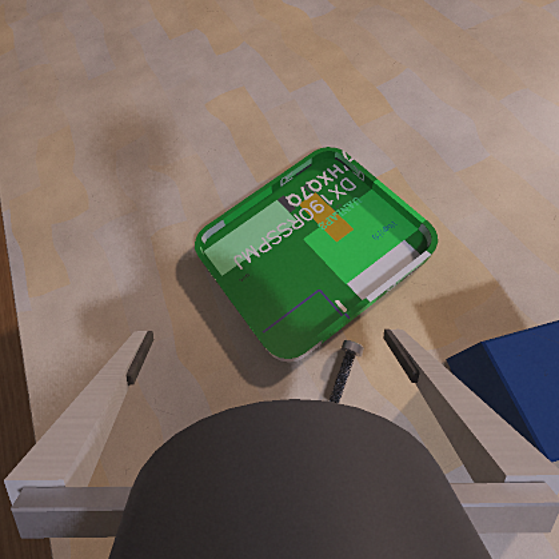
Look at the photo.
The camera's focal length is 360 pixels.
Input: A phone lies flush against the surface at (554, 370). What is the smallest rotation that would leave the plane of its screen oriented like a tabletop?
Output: 0°
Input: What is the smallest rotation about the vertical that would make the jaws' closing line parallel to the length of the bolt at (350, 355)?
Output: 65°
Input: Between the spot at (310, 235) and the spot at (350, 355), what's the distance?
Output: 3 in
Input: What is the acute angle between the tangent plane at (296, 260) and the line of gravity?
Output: 90°
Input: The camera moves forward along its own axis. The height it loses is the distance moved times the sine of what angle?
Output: 68°
